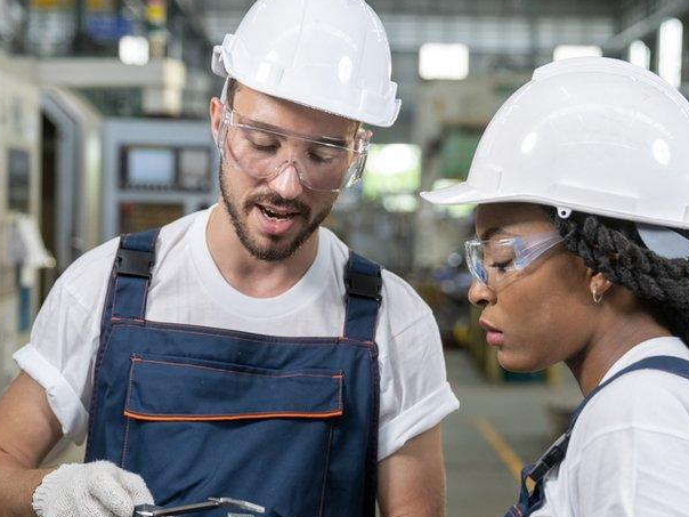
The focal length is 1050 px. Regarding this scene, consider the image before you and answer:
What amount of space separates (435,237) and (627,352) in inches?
513

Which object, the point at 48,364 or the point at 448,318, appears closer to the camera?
the point at 48,364

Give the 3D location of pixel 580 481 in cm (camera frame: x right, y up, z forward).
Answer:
(25, -23, 110)

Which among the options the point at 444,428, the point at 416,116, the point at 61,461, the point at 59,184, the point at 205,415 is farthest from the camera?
the point at 416,116

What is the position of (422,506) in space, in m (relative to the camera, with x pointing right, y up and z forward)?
(0.13, -0.42, 1.77)

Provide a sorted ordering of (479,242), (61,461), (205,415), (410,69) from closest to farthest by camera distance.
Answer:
1. (479,242)
2. (205,415)
3. (61,461)
4. (410,69)

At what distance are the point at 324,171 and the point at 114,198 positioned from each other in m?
4.91

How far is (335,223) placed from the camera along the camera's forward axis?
14.2m

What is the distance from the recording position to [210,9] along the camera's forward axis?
2246 centimetres

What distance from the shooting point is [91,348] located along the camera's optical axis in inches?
68.8

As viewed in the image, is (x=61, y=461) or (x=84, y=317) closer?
(x=84, y=317)

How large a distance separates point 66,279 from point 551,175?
2.92 ft

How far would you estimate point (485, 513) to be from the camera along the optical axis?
18.4 ft

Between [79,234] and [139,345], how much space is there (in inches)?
174

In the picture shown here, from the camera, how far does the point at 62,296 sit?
1774mm

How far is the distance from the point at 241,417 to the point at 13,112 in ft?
7.49

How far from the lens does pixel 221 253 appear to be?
1818mm

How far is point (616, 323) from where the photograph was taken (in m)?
1.28

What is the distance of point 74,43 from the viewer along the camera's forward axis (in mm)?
7375

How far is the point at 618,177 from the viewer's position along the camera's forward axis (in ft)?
4.14

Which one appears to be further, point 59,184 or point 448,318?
point 448,318

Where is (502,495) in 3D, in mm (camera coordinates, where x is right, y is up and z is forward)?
(902, -1354, 5989)

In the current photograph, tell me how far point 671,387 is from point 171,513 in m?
0.66
